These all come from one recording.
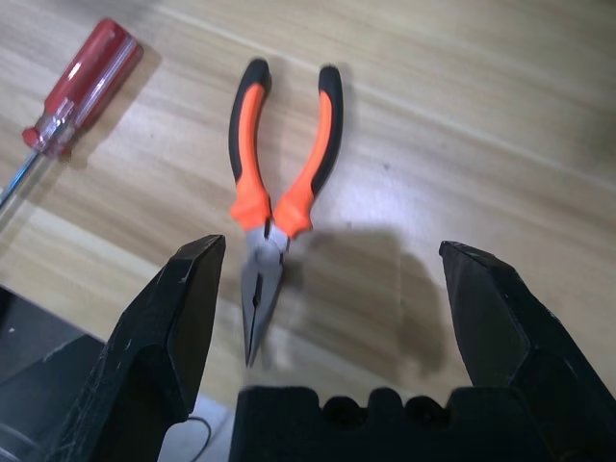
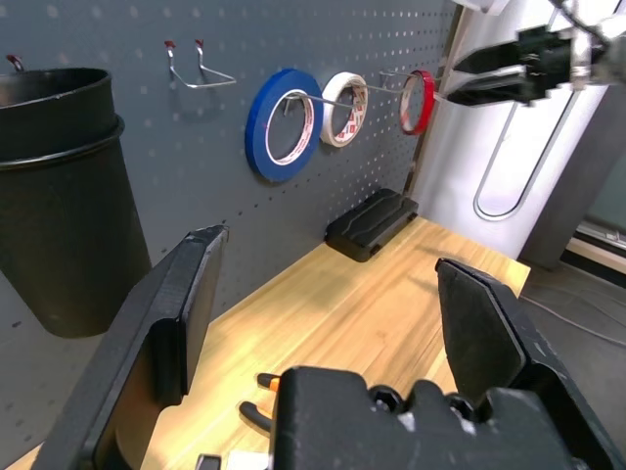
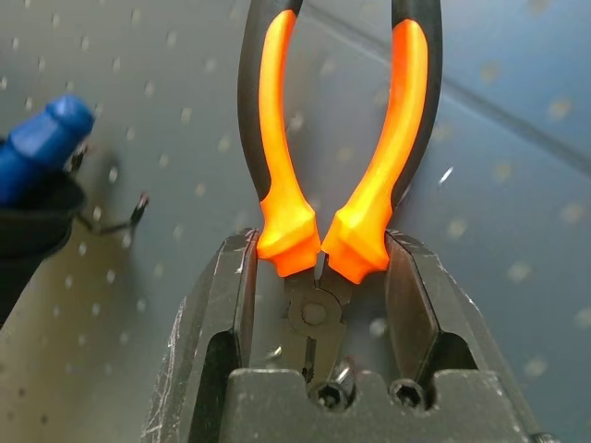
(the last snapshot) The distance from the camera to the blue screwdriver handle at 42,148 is 6 in.
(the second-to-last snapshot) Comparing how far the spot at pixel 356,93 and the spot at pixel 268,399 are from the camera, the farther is the spot at pixel 356,93.
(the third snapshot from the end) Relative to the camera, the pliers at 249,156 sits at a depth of 8 in.
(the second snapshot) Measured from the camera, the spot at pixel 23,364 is 11 in away.
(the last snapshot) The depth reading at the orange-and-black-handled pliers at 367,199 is 4 in.
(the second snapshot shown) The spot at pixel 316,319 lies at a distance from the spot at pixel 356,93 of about 12 in.
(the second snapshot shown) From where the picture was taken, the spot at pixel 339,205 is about 24 in away.
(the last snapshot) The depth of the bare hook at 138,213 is 7 in.
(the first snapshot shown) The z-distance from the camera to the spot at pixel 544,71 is 8 in.
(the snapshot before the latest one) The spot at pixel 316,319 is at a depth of 20 in.
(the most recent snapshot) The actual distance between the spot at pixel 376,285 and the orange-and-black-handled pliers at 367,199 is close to 2 in.
